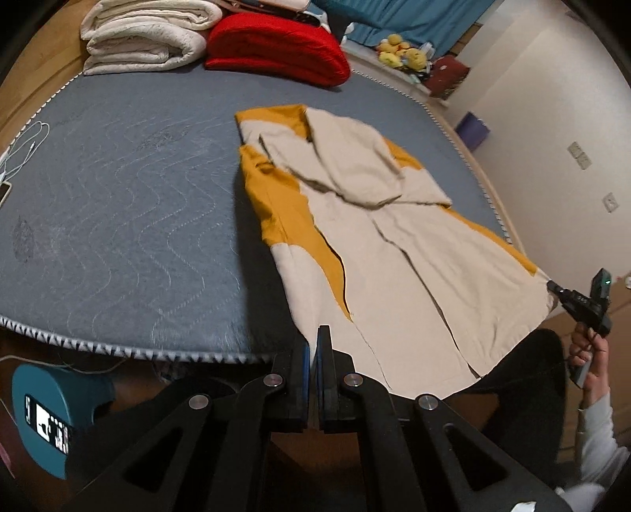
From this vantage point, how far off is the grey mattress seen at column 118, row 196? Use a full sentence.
The grey mattress seen at column 118, row 196 has a depth from the camera of 30.6 cm.
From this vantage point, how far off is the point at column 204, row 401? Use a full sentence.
The point at column 204, row 401 has a depth from the camera of 6.5 cm.
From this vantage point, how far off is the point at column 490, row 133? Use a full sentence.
The point at column 490, row 133 has a depth from the camera of 115.7 cm.
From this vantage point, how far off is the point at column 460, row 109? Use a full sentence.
The point at column 460, row 109 has a depth from the camera of 121.5 cm.
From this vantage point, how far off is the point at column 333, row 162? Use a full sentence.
The point at column 333, row 162 has a depth from the camera of 47.3 cm.
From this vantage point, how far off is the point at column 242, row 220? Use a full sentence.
The point at column 242, row 220 has a depth from the camera of 38.4 cm.
